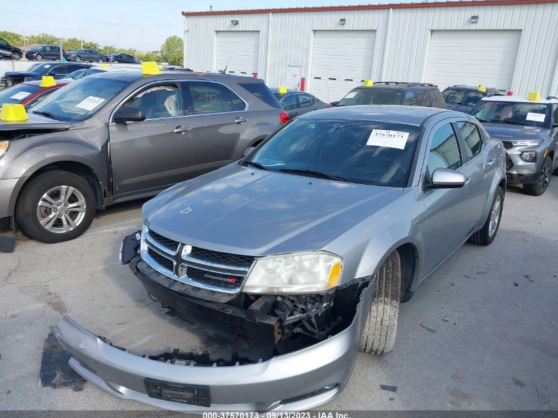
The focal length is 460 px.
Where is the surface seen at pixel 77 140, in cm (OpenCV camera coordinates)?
(-219, -74, 500)

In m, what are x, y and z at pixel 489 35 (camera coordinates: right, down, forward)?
(8.66, -7.15, 18.93)

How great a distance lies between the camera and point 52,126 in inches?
193

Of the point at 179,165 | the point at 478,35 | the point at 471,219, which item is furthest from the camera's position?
the point at 478,35

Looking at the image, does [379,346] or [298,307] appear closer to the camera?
[298,307]

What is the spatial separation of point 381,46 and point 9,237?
1979cm

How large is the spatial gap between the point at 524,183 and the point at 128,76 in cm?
649

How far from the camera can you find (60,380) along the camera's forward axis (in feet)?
9.24

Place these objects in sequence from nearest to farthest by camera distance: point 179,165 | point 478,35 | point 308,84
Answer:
point 179,165, point 478,35, point 308,84

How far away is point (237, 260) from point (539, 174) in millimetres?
7017

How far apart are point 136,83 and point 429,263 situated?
13.1 ft

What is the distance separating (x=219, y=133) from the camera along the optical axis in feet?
20.5

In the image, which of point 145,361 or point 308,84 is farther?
point 308,84

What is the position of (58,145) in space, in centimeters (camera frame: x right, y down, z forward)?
(-230, -67, 482)

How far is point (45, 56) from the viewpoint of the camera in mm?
38506

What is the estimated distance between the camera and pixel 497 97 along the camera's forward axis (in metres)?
9.26

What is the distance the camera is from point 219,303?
98.3 inches

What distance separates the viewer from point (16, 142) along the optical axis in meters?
4.61

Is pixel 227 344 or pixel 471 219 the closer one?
pixel 227 344

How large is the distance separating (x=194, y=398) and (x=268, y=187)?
5.13ft

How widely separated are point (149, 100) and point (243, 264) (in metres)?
3.85

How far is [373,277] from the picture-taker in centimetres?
261

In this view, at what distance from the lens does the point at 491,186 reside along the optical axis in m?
4.76
